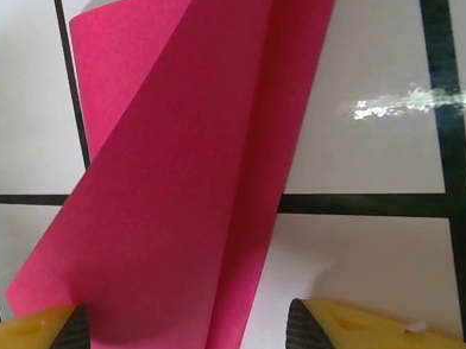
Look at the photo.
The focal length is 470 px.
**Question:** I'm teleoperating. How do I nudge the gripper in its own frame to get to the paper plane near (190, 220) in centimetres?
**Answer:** right by 0.0 centimetres; up by 1.9 centimetres; forward by 1.0 centimetres

